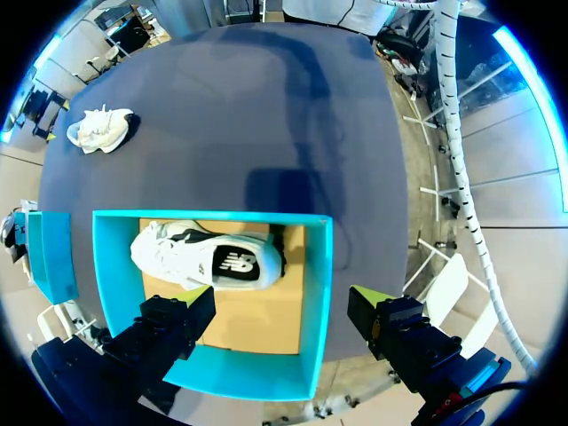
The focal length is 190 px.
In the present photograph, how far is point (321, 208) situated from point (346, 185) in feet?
0.22

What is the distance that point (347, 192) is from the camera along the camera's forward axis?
349mm

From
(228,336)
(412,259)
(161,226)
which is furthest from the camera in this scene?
(412,259)

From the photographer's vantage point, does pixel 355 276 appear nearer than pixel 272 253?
No

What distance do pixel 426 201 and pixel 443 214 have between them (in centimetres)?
26.0

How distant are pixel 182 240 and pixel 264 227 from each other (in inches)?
5.76

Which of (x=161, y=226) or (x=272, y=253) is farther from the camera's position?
(x=161, y=226)

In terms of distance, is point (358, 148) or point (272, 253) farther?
point (358, 148)

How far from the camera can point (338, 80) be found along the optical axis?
359mm

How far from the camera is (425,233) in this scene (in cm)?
116.6

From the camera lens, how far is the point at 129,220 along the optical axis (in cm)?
29.3

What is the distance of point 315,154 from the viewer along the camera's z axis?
0.35 metres

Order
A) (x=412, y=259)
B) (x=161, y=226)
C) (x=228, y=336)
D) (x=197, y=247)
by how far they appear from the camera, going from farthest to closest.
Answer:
(x=412, y=259)
(x=228, y=336)
(x=161, y=226)
(x=197, y=247)

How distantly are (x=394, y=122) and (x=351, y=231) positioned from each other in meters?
0.30

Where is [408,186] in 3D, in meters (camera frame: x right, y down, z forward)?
(0.944, -0.228, 1.167)

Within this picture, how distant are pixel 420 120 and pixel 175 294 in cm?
197.6

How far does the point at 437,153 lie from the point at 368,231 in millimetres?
1596

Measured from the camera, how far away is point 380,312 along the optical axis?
7.2 centimetres

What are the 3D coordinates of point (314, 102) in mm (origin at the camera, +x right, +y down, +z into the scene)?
(70, -252, 354)

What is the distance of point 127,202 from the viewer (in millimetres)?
331

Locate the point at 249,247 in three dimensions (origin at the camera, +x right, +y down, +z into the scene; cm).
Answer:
(-4.3, 3.9, 24.0)

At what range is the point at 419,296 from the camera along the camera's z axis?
1.12 metres

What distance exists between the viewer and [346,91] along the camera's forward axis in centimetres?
35.8
